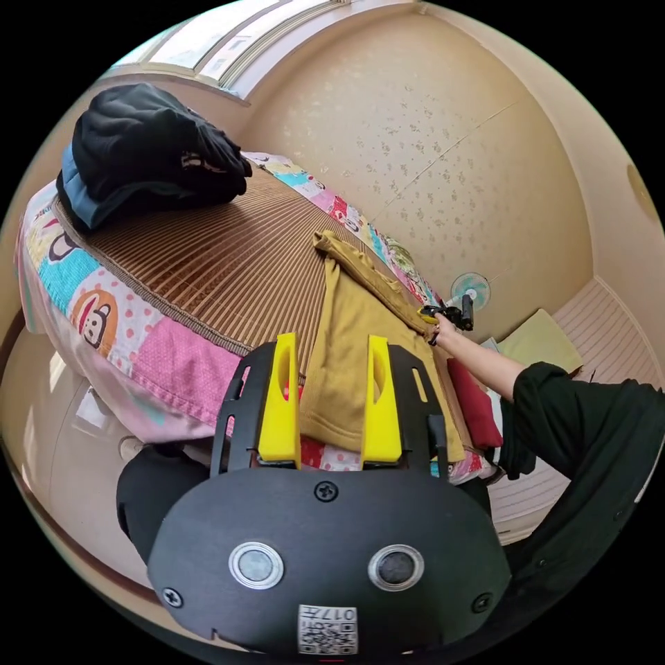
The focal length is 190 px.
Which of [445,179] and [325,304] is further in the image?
[445,179]

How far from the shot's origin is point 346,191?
137.5 centimetres

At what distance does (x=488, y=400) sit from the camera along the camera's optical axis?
2.364 ft

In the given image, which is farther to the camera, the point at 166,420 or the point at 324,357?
the point at 324,357

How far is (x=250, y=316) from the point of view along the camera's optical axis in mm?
254

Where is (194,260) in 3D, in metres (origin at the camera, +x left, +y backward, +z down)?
(0.212, -0.236, -0.119)

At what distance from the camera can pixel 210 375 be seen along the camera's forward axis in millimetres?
178

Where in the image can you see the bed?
(104,305)

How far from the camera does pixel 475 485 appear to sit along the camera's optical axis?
0.501 metres

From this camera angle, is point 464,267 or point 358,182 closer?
point 358,182

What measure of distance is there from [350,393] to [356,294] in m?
0.296

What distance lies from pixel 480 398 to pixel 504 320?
2.288 metres

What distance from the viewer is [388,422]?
73 millimetres

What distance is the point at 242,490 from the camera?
4.4 cm

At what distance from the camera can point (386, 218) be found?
1.504 meters

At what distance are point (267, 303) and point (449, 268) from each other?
206.2cm

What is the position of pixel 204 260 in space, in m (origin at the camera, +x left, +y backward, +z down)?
(0.203, -0.248, -0.123)

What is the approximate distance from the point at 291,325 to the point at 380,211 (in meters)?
1.667

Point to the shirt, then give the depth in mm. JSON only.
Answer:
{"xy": [346, 360], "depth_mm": 325}
